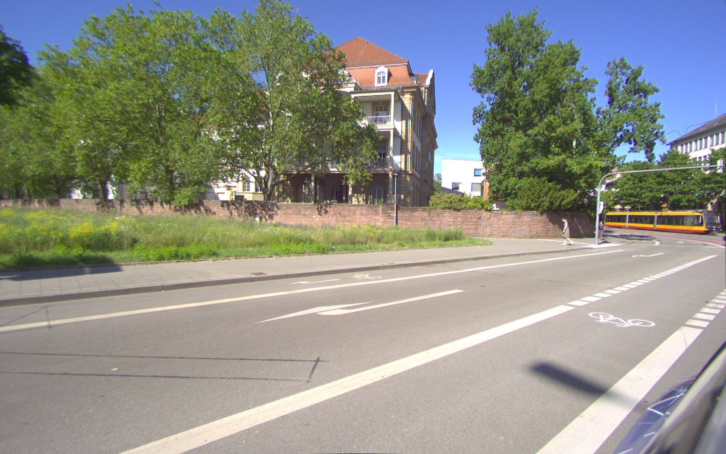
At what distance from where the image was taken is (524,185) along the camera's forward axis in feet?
108

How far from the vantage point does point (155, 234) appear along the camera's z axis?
12385mm

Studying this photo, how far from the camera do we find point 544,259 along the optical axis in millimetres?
15854

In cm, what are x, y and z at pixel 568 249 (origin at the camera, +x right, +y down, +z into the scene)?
(1226, 152, 2187)

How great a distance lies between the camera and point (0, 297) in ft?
21.2

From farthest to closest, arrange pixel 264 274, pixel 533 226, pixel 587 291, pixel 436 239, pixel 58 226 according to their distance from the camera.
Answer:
pixel 533 226
pixel 436 239
pixel 58 226
pixel 264 274
pixel 587 291

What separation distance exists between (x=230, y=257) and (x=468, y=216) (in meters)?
22.5

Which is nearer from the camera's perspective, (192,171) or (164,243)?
(164,243)

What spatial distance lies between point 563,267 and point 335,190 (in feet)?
110

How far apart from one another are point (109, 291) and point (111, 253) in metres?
3.72

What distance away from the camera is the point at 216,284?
28.6 ft

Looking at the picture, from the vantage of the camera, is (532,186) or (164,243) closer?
(164,243)

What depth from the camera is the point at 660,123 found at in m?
28.7

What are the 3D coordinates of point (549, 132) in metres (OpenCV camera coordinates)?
(16.30, -7.34, 32.00)

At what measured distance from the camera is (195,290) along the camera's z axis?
7973 millimetres

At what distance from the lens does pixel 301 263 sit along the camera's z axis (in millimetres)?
11629

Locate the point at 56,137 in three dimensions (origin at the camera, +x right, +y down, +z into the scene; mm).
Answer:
(-28817, -7826, 35820)

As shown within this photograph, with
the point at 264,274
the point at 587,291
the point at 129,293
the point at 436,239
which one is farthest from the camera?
the point at 436,239

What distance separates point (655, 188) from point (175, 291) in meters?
94.0

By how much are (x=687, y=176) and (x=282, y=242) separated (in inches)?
3431

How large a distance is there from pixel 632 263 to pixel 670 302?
346 inches

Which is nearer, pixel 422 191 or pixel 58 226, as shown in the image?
pixel 58 226

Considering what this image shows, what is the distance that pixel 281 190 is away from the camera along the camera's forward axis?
46.2 meters
